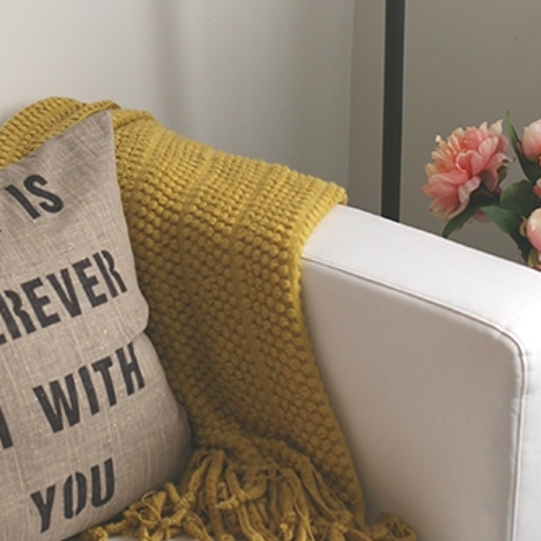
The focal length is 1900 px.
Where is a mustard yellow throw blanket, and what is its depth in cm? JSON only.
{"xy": [231, 345], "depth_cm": 214.8}
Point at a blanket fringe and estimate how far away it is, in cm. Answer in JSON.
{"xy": [260, 515], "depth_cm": 207.0}
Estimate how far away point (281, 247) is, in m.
2.070
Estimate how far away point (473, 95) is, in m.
2.769
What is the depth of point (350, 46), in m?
2.891
